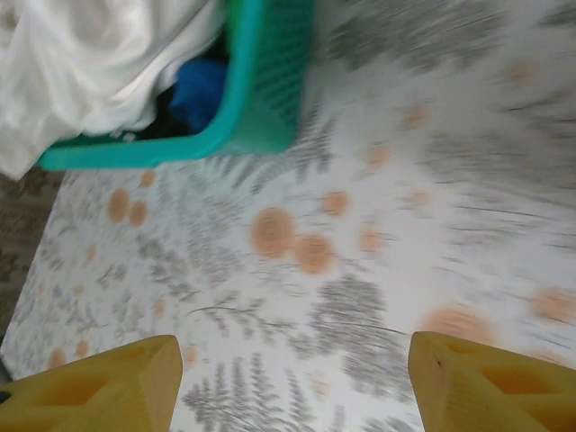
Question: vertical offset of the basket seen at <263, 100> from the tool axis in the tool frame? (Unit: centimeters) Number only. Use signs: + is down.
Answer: -4.6

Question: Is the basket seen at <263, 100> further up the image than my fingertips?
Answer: yes

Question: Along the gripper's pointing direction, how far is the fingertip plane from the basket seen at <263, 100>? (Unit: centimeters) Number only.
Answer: 14.9

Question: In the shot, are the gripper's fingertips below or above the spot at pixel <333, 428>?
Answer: above

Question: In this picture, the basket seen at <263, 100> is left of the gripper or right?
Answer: left

